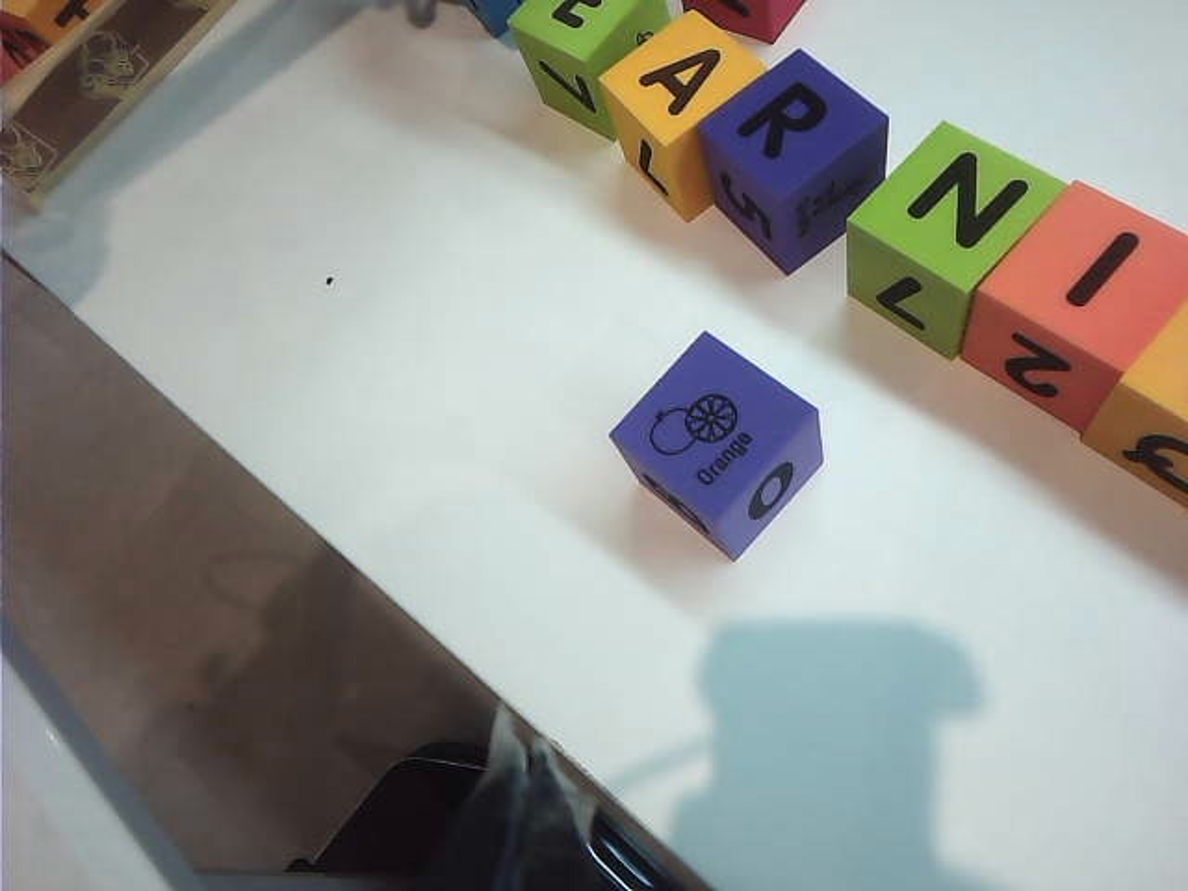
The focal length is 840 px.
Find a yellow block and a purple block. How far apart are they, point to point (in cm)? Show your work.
Yellow block: at (1140, 426), depth ~ 26.9 cm
Purple block: at (719, 437), depth ~ 28.6 cm
Offset across the image ~ 13.1 cm
Depth offset = 28.6 - 26.9 = 1.7 cm
Total distance = sqrt(offset across the image**2 + depth offset**2) = sqrt(13.1**2 + 1.7**2) = 13.2 cm
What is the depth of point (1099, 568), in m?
0.29
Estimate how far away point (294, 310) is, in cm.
42.5
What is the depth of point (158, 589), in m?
1.32
